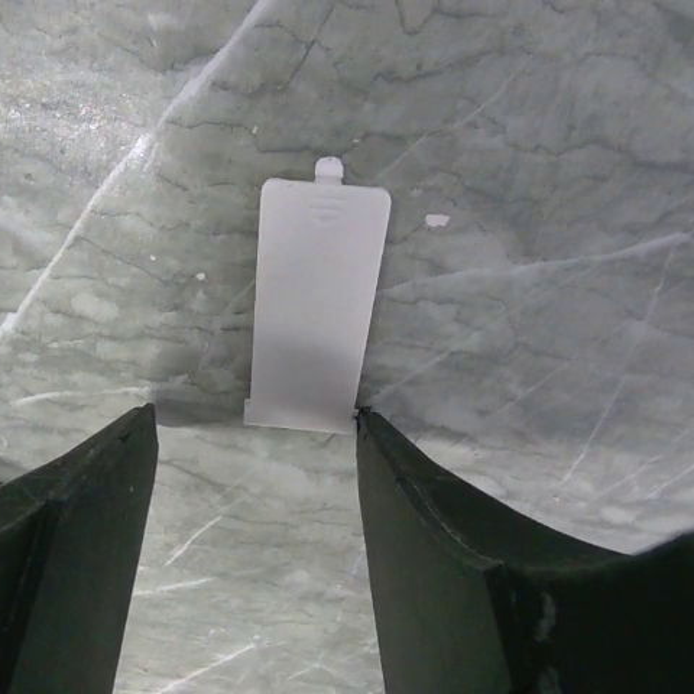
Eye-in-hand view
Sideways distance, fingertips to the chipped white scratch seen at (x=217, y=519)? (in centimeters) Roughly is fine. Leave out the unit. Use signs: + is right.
-1
